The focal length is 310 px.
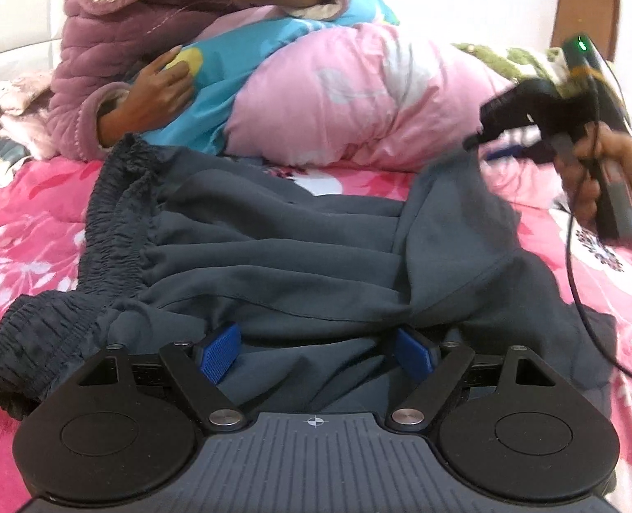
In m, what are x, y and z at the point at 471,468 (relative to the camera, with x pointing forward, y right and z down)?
(0.043, 0.030, 0.041)

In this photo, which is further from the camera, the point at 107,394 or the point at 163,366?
the point at 163,366

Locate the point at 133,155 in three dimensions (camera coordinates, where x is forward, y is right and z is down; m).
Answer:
(0.217, -0.153, -0.085)

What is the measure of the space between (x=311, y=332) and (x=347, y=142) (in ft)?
0.92

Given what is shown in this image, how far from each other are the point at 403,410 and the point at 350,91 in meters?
0.34

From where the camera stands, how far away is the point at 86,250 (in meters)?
0.17

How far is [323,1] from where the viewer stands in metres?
0.36

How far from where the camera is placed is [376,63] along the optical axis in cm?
31.4

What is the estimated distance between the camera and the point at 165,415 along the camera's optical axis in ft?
0.19

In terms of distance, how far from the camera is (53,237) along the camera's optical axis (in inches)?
7.22

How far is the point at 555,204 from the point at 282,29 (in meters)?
0.53

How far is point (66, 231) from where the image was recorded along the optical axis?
7.54 inches

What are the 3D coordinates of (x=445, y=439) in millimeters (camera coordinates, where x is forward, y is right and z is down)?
(53, 27, 39)

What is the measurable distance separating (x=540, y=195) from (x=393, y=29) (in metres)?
0.35

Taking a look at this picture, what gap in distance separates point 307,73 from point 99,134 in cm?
28.3

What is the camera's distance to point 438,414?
0.209 feet

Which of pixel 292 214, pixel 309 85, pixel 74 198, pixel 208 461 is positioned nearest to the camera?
pixel 208 461

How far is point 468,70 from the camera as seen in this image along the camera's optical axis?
0.33 metres

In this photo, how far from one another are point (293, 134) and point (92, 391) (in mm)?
318

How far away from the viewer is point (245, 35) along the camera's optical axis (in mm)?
329

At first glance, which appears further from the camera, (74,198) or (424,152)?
(424,152)

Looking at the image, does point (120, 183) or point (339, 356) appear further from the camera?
point (120, 183)

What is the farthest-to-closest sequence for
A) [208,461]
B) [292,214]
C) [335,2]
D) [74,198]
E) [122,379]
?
1. [335,2]
2. [74,198]
3. [292,214]
4. [122,379]
5. [208,461]
